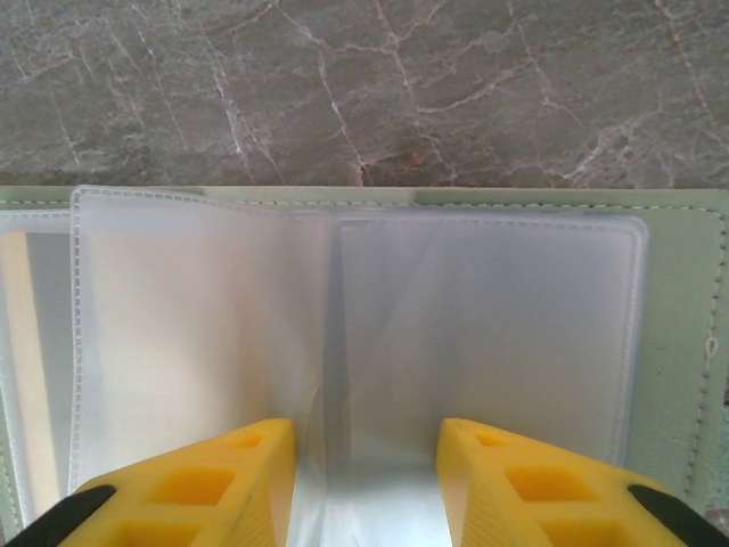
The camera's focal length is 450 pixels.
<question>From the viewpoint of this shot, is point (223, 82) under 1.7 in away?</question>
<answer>nope</answer>
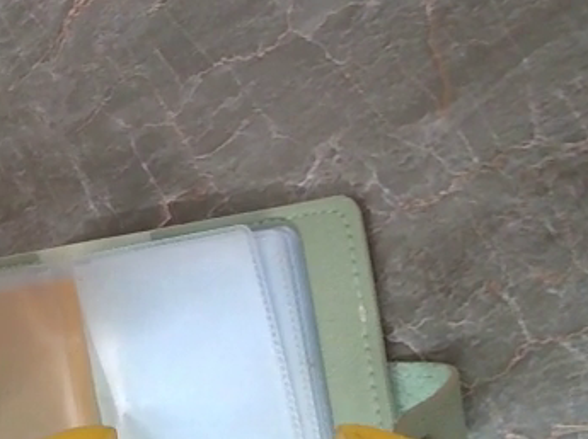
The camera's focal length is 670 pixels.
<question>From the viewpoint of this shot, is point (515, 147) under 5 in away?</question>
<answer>nope</answer>
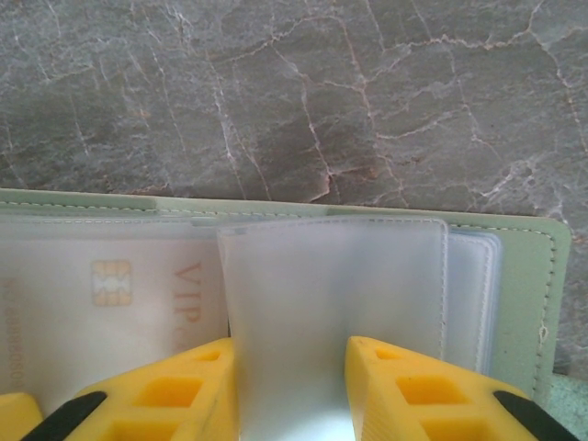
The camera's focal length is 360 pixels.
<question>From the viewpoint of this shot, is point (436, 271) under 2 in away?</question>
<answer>nope</answer>
